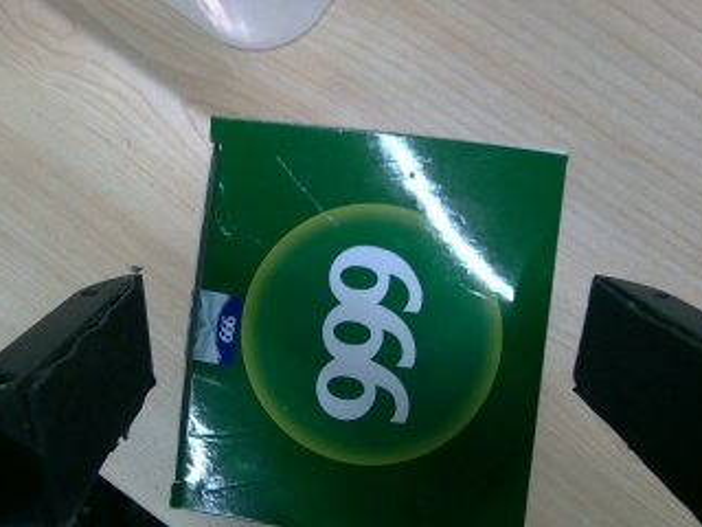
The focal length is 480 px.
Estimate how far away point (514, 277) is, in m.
0.097
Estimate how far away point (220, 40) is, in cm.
18.0
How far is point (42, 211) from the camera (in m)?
0.183
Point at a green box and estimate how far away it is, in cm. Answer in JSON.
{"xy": [367, 334], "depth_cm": 9.8}
